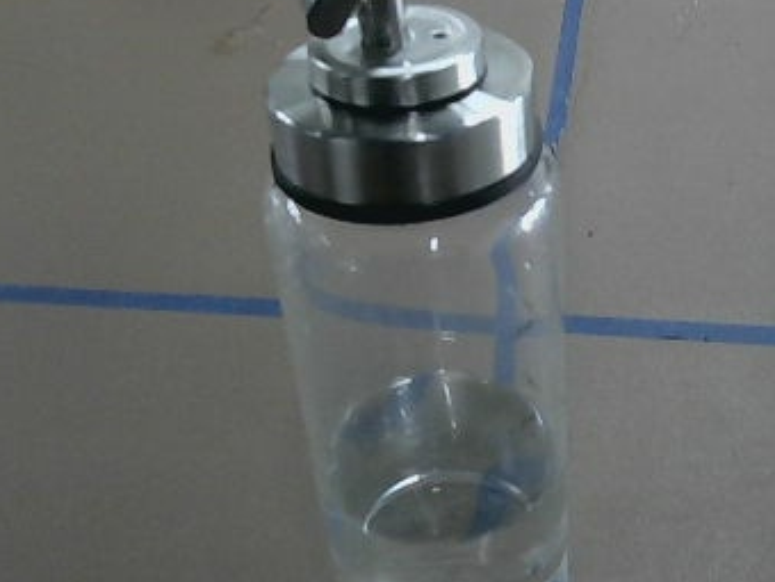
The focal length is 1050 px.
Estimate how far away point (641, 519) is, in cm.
31.8
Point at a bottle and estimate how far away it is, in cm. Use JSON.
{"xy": [413, 195], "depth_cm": 18.3}
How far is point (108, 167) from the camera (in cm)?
49.0
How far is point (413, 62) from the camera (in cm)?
18.5
